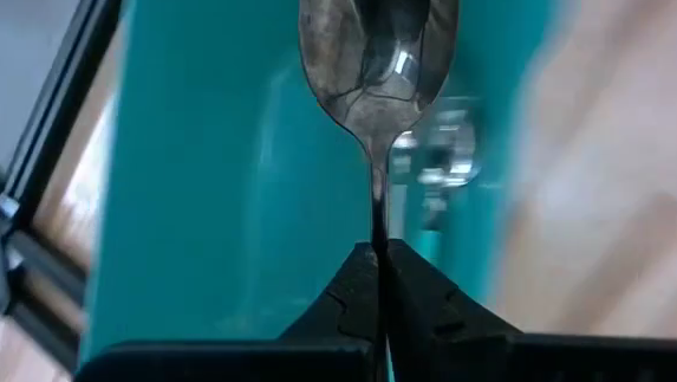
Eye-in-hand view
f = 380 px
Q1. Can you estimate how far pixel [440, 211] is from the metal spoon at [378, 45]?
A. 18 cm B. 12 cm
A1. A

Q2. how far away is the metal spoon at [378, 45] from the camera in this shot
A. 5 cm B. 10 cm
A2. B

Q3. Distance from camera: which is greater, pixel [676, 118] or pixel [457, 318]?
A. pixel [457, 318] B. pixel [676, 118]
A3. B

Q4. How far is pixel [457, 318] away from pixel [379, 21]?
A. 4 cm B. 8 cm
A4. B

